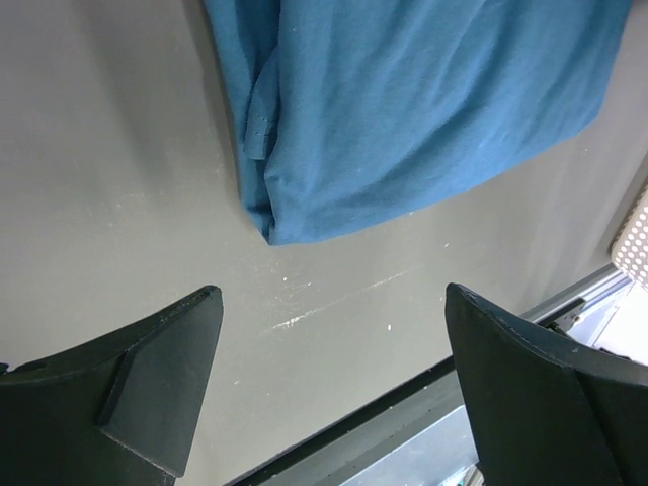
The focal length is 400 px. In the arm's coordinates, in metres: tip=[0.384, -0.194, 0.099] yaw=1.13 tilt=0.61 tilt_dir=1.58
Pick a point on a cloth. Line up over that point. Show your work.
Cloth: pixel (377, 110)
Going straight down, the gripper lands at: (269, 225)
Gap right in the image ≈ 0.049 m
Gap up in the image ≈ 0.050 m
Image right, in the arm's axes = (cos(yaw), sin(yaw)) = (cos(1.13), sin(1.13)) = (0.427, 0.904)
Image up, in the arm's axes = (-sin(yaw), cos(yaw)) = (-0.904, 0.427)
Move = gap right × image right + gap up × image up = 0.049 × (0.427, 0.904) + 0.050 × (-0.904, 0.427) = (-0.024, 0.066) m
New position = tip + move = (0.384, -0.194) + (-0.024, 0.066) = (0.360, -0.128) m
Length of the move = √((-0.024)² + 0.066²) = 0.070 m
Lined up before moving (within 0.02 m)? 0.070 ≥ 0.02, so no
